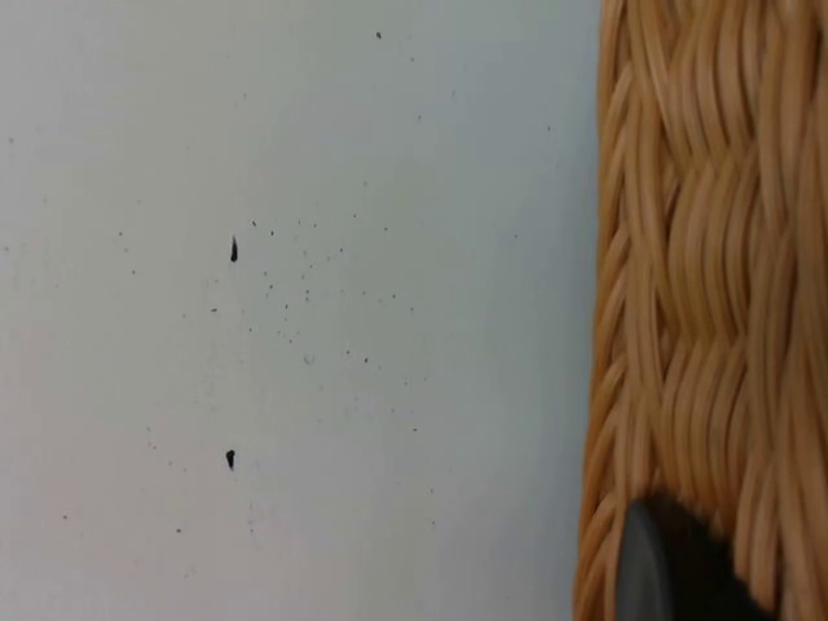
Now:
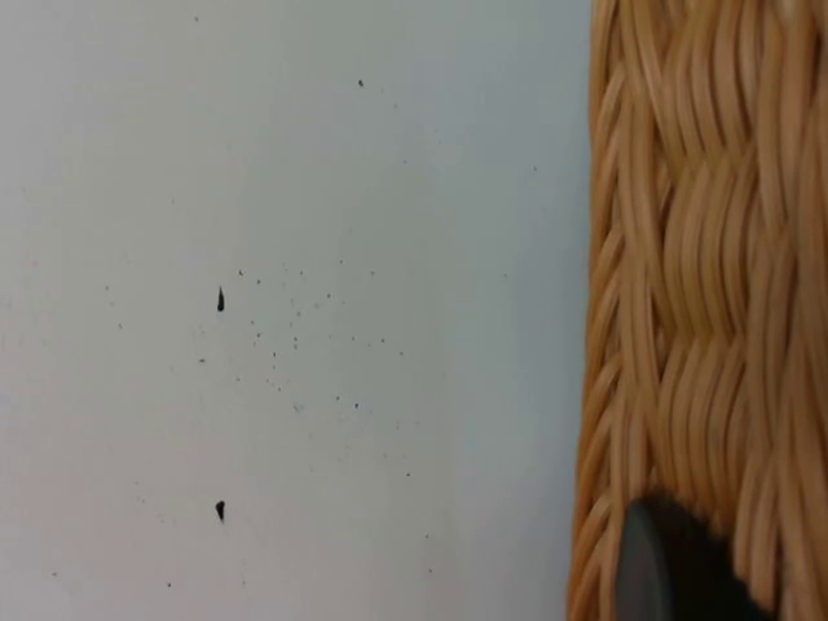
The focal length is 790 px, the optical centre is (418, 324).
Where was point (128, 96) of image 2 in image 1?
[150, 90]
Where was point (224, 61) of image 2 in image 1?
[245, 57]
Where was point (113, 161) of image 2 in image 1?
[134, 154]
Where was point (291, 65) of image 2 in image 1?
[311, 62]
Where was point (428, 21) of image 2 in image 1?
[446, 20]
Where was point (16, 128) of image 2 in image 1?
[39, 120]
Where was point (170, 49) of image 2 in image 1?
[191, 44]
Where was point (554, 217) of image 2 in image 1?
[564, 218]
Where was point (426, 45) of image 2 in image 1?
[443, 45]
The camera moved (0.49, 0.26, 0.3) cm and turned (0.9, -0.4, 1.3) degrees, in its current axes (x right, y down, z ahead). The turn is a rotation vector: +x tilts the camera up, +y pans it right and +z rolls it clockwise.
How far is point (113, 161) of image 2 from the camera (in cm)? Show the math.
In image 1: (134, 154)
Lens distortion: small
With the camera's turn undone = (134, 154) rotated by (-0.9, 0.4, -1.3) degrees = (137, 174)
Disparity in x = 137 − 113 = 24 px
Pixels from centre = 137 − 418 = -281 px
Depth = (focal length × move right − pixels from centre × move ahead) ÷ disparity = (790 × 0.49 − (-281) × 0.3) ÷ 24 = (387.1 − (-84.3)) ÷ 24 = 471.4 ÷ 24 = 19.6 cm
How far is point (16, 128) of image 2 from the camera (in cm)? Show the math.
In image 1: (39, 120)
Lens distortion: small
With the camera's turn undone = (39, 120) rotated by (-0.9, 0.4, -1.3) degrees = (43, 142)
Disparity in x = 43 − 16 = 27 px
Pixels from centre = 43 − 418 = -375 px
Depth = (focal length × move right − pixels from centre × move ahead) ÷ disparity = (790 × 0.49 − (-375) × 0.3) ÷ 27 = (387.1 − (-112.5)) ÷ 27 = 499.6 ÷ 27 = 18.5 cm
